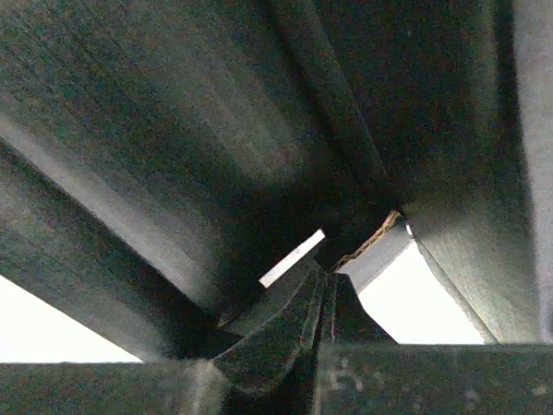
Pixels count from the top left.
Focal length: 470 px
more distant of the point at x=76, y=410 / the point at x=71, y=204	the point at x=71, y=204
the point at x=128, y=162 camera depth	14.9 cm
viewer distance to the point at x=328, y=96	14.1 cm
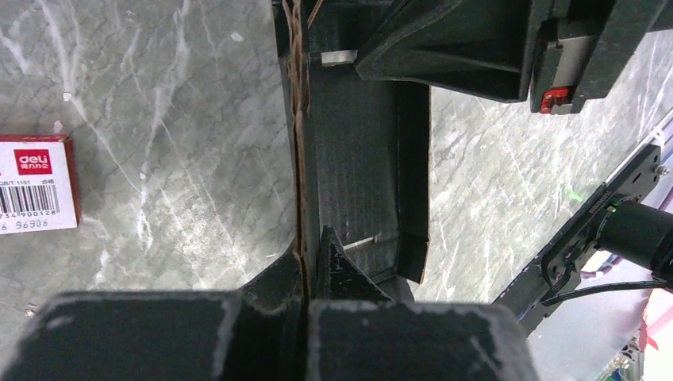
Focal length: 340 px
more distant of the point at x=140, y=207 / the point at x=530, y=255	the point at x=530, y=255
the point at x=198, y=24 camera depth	15.0 cm
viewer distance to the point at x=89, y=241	16.2 cm
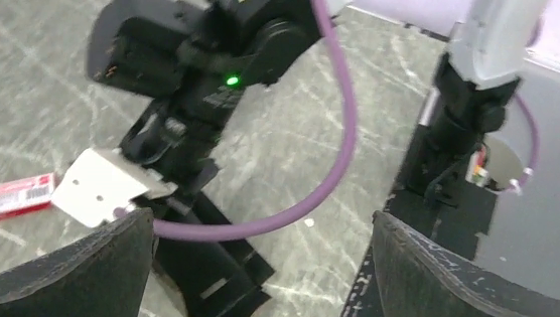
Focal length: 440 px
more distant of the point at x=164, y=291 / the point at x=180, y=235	the point at x=164, y=291
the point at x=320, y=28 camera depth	30.5 cm
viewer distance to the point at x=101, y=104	58.9 cm
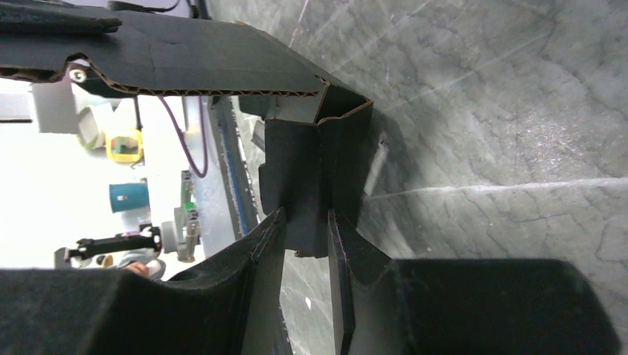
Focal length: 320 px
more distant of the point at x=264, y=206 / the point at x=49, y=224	the point at x=49, y=224
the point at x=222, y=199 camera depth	51.1 cm
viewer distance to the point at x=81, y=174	270.7 cm
